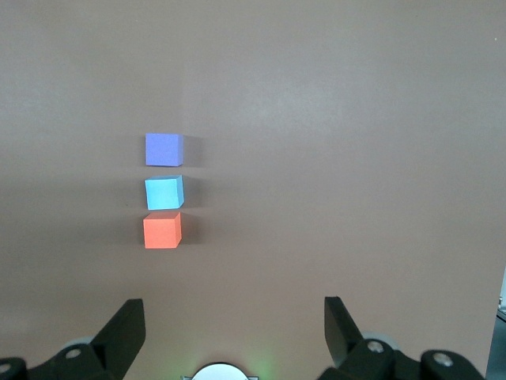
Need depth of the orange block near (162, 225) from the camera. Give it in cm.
The orange block near (162, 225) has a depth from the camera of 60.6 cm.
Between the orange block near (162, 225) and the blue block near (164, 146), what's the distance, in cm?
Straight-line distance, the orange block near (162, 225) to the blue block near (164, 146): 15.4 cm.
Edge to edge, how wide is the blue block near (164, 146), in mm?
The real-world width of the blue block near (164, 146) is close to 69 mm.
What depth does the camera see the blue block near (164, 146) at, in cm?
From the lens, the blue block near (164, 146) is about 57.9 cm away.
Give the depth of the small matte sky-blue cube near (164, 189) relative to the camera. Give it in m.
The distance between the lens and the small matte sky-blue cube near (164, 189) is 0.592 m.
